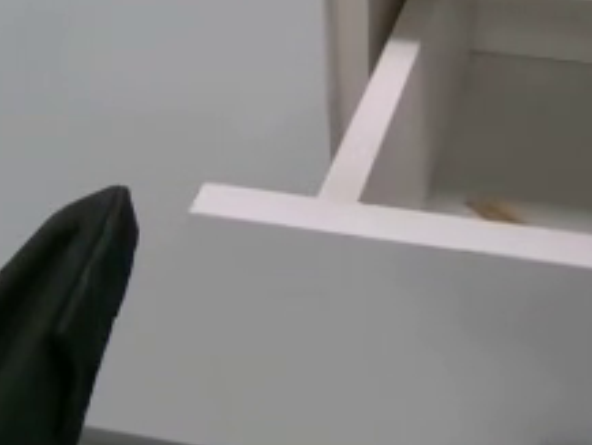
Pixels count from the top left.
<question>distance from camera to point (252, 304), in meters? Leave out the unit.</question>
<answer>0.324</answer>
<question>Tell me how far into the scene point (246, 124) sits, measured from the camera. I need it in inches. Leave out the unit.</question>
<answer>21.1</answer>
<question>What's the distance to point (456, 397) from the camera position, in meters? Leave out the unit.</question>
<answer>0.329</answer>
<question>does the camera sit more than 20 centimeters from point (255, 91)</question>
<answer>yes</answer>
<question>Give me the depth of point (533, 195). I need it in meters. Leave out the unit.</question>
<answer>0.586</answer>
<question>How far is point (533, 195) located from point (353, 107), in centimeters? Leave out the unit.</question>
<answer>15.5</answer>
